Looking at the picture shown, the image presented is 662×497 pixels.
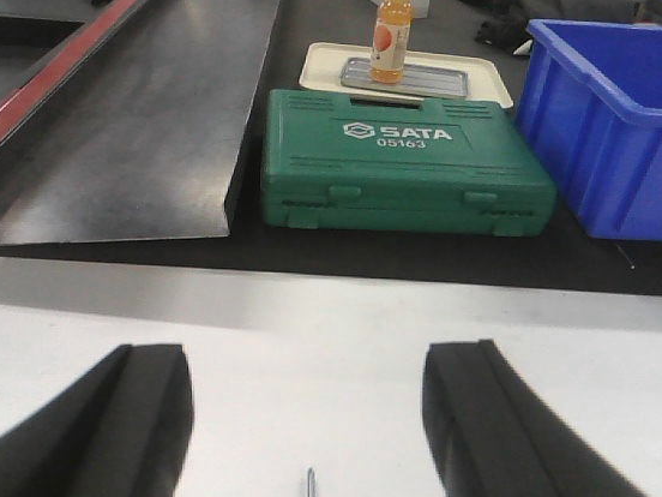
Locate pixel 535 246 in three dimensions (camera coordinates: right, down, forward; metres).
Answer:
(0.248, -0.002, 0.736)

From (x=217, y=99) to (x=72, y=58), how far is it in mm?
365

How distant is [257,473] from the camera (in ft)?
1.610

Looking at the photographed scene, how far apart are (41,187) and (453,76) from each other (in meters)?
0.787

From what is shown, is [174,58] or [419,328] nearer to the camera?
[419,328]

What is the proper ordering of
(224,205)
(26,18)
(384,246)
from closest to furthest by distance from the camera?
(224,205) < (384,246) < (26,18)

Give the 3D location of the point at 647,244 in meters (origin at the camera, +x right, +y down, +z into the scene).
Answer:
(0.389, -0.006, 0.754)

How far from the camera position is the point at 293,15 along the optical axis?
146.2 cm

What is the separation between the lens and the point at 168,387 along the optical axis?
10.4 centimetres

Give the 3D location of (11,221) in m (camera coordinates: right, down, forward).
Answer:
(-0.352, -0.030, 0.642)

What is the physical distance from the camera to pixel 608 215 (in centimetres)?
72.2

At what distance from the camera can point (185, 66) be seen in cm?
104.9

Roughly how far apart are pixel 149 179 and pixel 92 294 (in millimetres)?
158

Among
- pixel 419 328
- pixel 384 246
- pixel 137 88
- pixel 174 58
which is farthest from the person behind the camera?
pixel 174 58

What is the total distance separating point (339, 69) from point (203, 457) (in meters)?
0.850

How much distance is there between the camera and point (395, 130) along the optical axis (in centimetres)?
78.1

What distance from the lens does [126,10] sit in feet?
4.318

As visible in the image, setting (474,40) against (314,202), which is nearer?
(314,202)

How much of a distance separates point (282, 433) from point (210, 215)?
0.235 meters

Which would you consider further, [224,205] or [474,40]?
[474,40]

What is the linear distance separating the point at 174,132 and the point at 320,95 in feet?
0.708

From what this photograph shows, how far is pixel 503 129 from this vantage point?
2.662ft

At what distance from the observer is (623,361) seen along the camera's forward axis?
63.6 centimetres
